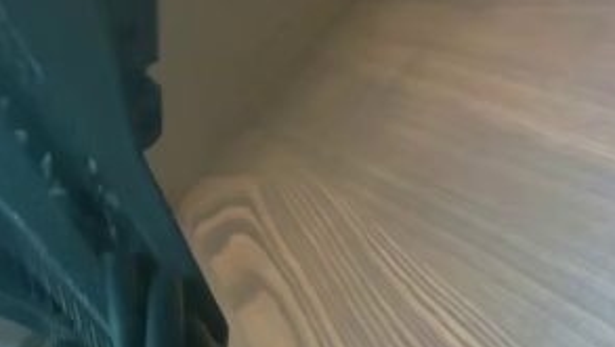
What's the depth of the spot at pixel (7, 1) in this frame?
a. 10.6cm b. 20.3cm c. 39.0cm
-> a
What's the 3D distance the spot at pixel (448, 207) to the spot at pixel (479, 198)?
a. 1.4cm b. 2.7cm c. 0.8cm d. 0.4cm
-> b
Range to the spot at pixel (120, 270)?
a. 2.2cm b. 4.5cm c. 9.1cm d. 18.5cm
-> c
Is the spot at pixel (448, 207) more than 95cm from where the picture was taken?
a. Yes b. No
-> b
